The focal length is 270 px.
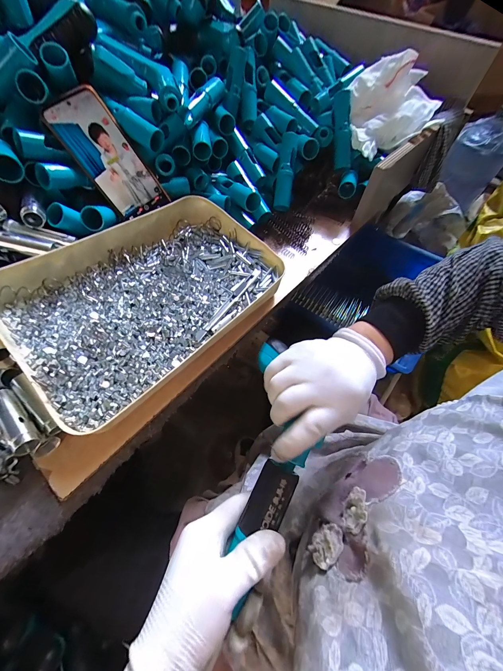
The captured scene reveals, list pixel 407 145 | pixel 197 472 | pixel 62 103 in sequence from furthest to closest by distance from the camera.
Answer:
pixel 197 472
pixel 407 145
pixel 62 103

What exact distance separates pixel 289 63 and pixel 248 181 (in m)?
0.239

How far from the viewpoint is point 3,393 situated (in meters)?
0.267

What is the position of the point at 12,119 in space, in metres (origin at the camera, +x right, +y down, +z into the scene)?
(-0.310, -0.280, 0.346)

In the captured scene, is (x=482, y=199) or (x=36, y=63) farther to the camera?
(x=482, y=199)

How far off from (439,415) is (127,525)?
47.4 centimetres

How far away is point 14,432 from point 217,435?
67.8 centimetres

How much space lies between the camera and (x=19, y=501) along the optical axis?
0.844ft

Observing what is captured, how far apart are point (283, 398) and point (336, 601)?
14.4 centimetres

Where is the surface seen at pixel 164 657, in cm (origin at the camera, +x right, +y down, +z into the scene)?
(-5.7, 20.9, 17.2)

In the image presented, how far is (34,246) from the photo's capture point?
0.318 metres

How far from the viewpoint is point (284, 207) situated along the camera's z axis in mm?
474

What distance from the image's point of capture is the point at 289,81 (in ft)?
1.658

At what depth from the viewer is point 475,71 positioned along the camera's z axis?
54.5 cm

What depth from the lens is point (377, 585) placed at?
0.572 feet

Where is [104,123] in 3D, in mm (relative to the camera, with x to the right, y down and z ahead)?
(-193, -278, 349)

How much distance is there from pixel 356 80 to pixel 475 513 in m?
0.646

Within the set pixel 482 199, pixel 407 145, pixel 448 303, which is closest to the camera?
pixel 448 303

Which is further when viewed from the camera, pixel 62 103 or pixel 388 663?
pixel 62 103

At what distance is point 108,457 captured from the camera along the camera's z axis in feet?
0.920

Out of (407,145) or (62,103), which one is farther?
(407,145)

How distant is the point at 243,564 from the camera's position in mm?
203

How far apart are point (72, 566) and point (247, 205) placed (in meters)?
0.564
